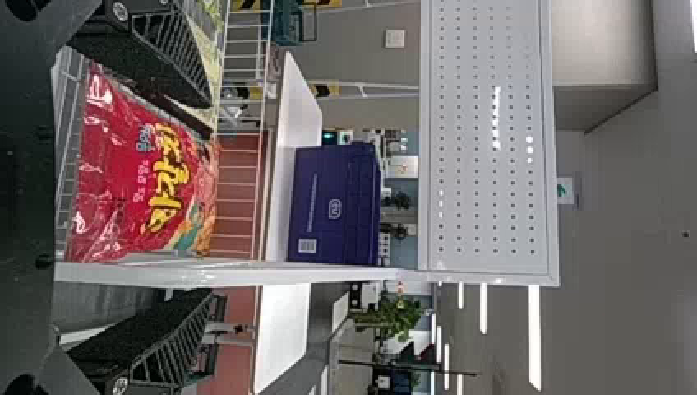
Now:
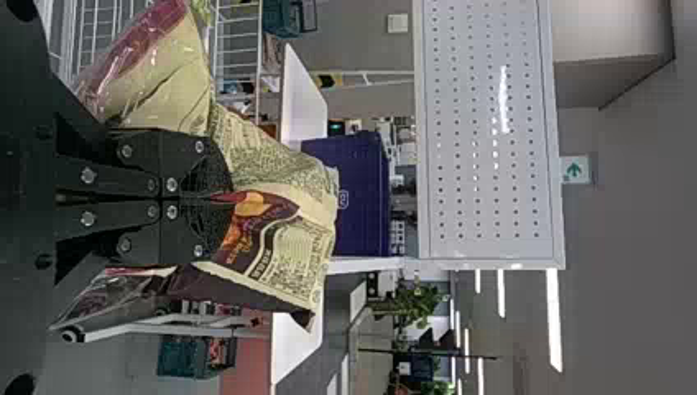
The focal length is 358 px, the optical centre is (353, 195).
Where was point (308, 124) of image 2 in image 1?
[303, 131]
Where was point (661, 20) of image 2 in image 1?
[645, 53]
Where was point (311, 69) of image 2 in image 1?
[308, 78]
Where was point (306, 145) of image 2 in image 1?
[300, 153]
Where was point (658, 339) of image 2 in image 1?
[635, 361]
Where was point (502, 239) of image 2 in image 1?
[499, 254]
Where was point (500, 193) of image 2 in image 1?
[499, 208]
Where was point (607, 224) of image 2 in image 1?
[589, 245]
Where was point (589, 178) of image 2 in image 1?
[574, 200]
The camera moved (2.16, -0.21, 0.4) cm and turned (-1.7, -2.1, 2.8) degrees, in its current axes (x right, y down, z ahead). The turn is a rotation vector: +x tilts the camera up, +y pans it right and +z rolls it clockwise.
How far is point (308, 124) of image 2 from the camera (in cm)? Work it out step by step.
In image 1: (303, 131)
Lens distortion: small
With the camera's turn undone = (303, 131) rotated by (1.7, 2.1, -2.8) degrees = (313, 123)
Disparity in x = 313 - 308 = 5 px, too small to triangulate
Depth by eye ~ 157.2 cm
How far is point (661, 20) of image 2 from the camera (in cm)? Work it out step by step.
In image 1: (645, 53)
Lens distortion: small
With the camera's turn undone = (645, 53) rotated by (1.7, 2.1, -2.8) degrees = (664, 21)
Disparity in x = 664 - 661 = 3 px, too small to triangulate
Depth by eye ~ 199.7 cm
